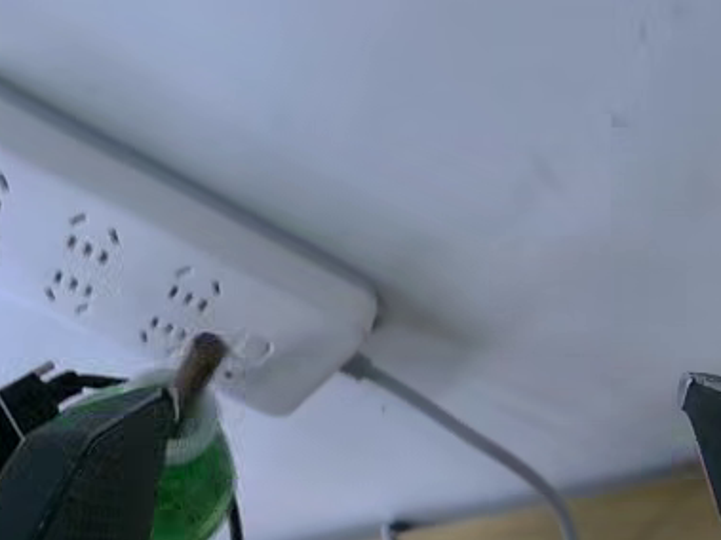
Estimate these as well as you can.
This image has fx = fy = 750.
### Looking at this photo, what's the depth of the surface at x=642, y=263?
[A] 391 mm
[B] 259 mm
[B] 259 mm

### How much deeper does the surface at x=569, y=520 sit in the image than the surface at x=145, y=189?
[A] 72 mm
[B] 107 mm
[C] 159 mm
[B] 107 mm

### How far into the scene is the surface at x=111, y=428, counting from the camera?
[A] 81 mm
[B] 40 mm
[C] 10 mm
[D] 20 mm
[A] 81 mm

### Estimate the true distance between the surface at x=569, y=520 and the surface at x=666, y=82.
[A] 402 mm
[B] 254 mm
[B] 254 mm

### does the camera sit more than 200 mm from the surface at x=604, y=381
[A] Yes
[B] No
[A] Yes

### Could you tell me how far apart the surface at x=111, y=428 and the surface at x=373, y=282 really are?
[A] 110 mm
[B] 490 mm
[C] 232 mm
[C] 232 mm

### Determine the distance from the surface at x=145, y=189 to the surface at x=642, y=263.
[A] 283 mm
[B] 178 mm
[B] 178 mm

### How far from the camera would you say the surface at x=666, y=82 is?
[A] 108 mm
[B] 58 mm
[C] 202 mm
[C] 202 mm

